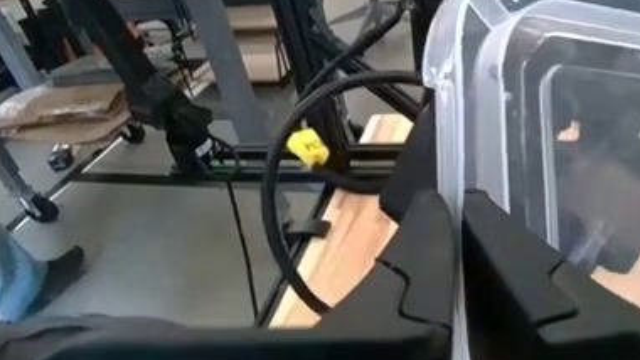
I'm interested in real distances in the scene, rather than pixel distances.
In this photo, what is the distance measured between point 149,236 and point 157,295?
1.146 feet

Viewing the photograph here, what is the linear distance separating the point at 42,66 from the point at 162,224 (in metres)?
1.353

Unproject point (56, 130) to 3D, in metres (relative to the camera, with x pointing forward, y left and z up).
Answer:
(2.162, 0.960, 0.191)

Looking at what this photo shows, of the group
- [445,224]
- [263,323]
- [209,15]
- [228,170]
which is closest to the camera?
[445,224]

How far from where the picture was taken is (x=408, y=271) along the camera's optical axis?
7.2 centimetres

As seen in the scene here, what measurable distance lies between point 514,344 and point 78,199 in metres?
2.737

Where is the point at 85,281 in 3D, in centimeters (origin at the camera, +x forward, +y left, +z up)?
(210.7, 81.7, -35.3)

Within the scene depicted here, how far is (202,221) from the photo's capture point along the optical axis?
7.277ft

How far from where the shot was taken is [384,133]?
0.858 meters

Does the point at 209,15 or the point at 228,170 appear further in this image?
the point at 209,15

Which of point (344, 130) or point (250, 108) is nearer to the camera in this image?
point (344, 130)

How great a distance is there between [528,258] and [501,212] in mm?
17

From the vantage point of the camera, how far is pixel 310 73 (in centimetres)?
70.1

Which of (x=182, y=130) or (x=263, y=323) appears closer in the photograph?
(x=263, y=323)

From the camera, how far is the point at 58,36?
2947mm

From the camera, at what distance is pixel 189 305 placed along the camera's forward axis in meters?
1.865

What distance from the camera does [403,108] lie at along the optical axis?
2.327ft

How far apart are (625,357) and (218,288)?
1.914 m

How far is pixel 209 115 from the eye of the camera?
89.2 cm

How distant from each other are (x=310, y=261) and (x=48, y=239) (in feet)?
6.596

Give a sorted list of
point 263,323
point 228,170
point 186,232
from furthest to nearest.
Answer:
1. point 186,232
2. point 228,170
3. point 263,323

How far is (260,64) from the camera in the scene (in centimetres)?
206.4

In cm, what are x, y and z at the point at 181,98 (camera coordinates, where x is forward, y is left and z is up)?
(83.8, 20.1, 12.3)
